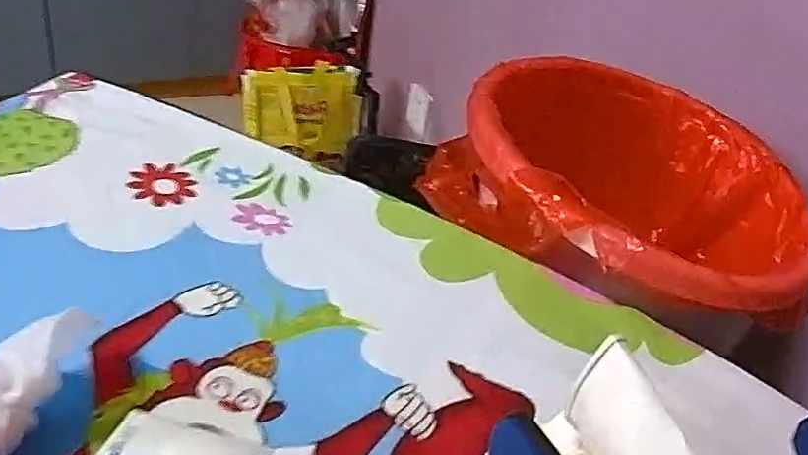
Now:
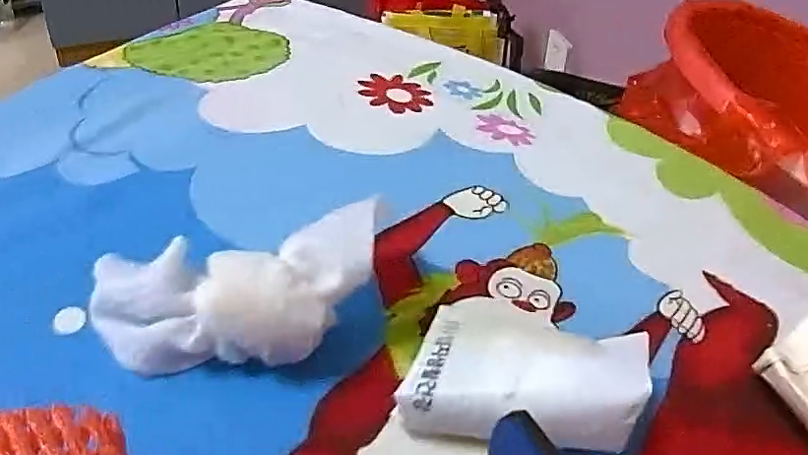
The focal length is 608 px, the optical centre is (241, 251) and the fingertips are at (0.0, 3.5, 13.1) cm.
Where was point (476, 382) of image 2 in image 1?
out of view
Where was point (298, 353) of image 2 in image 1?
out of view
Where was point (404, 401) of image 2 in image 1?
out of view
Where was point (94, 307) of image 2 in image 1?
out of view
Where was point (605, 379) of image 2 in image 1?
out of view
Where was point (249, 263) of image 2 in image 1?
out of view
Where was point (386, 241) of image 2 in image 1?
[107, 342]
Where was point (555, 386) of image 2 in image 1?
out of view
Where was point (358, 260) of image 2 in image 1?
[38, 372]
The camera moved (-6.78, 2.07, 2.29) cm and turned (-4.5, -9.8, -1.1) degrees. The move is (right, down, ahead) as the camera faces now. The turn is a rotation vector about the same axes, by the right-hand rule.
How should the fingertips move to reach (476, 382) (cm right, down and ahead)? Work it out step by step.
In image 1: out of view, so can't triangulate
Estimated depth ≈ 15.4 cm
Right of the camera ≈ 6.4 cm
Down from the camera ≈ 3.6 cm
Offset = (right, down, depth) - fingertips = (6.4, 3.6, 15.4) - (0.0, 3.5, 13.1) = (6.4, 0.1, 2.3) cm
Is that point where the fingertips would close? no
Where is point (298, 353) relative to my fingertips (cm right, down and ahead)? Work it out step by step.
In image 1: out of view, so can't triangulate
Estimated depth ≈ 18.1 cm
Right of the camera = (x - centre x) · depth / focal length = (298 - 241) · 18.1 / 608 = 1.7 cm
Down from the camera = (y - centre y) · depth / focal length = (353 - 251) · 18.1 / 608 = 3.0 cm
Offset = (right, down, depth) - fingertips = (1.7, 3.0, 18.1) - (0.0, 3.5, 13.1) = (1.7, -0.5, 5.0) cm
Is that point where the fingertips would close? no
